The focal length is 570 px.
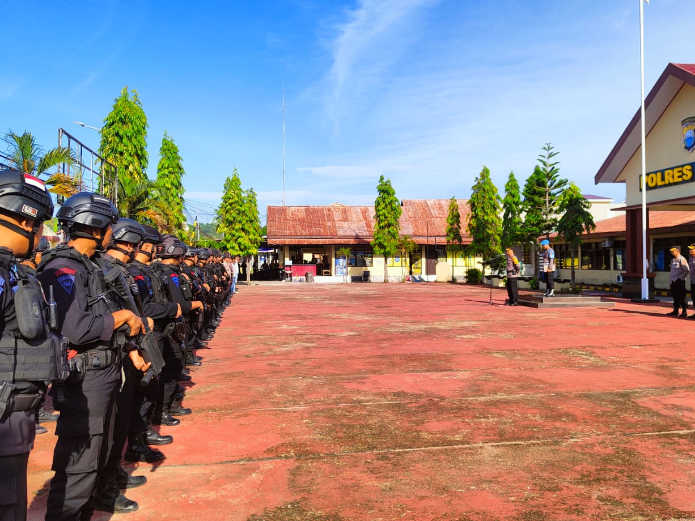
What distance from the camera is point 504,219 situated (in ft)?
115

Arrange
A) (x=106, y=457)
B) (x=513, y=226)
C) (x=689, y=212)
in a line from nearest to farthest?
(x=106, y=457), (x=689, y=212), (x=513, y=226)

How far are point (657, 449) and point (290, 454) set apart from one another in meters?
3.09

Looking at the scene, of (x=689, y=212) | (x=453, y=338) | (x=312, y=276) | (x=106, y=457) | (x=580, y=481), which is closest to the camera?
(x=106, y=457)

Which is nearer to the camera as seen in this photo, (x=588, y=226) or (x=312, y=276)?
(x=588, y=226)

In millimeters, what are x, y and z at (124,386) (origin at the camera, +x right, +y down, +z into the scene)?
(-1429, 811, 3727)

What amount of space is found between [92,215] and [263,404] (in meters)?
3.58

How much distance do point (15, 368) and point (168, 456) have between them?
2793 mm

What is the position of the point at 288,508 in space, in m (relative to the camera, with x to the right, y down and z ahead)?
(-0.39, 1.66, 3.84)

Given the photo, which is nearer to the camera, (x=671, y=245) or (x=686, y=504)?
(x=686, y=504)

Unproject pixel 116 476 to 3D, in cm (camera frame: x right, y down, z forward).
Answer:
(-159, 149, 399)

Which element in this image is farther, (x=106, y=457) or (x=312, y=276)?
(x=312, y=276)

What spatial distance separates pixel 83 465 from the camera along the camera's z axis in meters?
3.10

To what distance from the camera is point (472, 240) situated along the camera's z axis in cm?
3857

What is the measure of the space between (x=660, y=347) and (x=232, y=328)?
30.1ft

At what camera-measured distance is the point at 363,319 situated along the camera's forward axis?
49.5 feet

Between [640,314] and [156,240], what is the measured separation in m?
13.9

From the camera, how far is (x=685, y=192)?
18.1 m

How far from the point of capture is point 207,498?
4055 mm

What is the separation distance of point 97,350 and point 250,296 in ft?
77.3

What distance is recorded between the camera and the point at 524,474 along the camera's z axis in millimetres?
4274

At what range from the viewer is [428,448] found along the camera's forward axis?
4.88 metres

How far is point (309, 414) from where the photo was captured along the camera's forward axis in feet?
19.7
